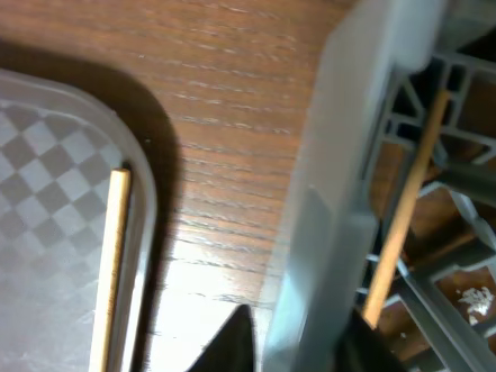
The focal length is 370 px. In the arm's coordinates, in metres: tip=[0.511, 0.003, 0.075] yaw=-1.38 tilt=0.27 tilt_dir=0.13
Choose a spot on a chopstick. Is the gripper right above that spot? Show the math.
Chopstick: at (118, 191)
Spot straight below the gripper: (286, 334)
Offset right in the image ≈ -0.075 m
Offset up in the image ≈ 0.027 m
Image right, in the arm's axes = (cos(yaw), sin(yaw)) = (cos(-1.38), sin(-1.38)) = (0.190, -0.982)
Image up, in the arm's axes = (-sin(yaw), cos(yaw)) = (0.982, 0.190)
Move = offset right × image right + offset up × image up = -0.075 × (0.190, -0.982) + 0.027 × (0.982, 0.190) = (0.012, 0.079) m
Target = tip + move = (0.511, 0.003) + (0.012, 0.079) = (0.523, 0.082) m
Distance to move = √(0.012² + 0.079²) = 0.080 m
Lined up (within 0.02 m)? 0.080 ≥ 0.02, so no
